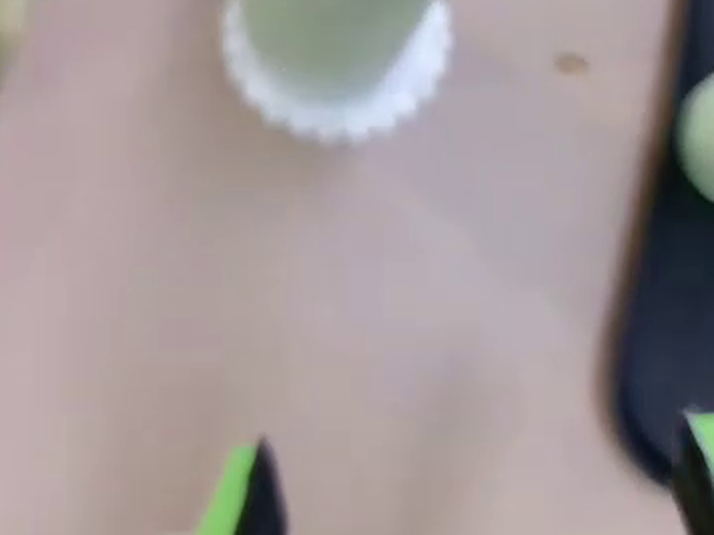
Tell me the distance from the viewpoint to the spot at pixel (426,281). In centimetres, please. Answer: about 30.4 cm
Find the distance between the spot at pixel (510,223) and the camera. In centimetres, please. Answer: about 30.9 cm
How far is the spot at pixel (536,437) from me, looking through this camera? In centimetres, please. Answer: about 30.5 cm
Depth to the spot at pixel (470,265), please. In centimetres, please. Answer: about 30.6 cm
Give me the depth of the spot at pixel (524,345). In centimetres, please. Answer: about 30.7 cm
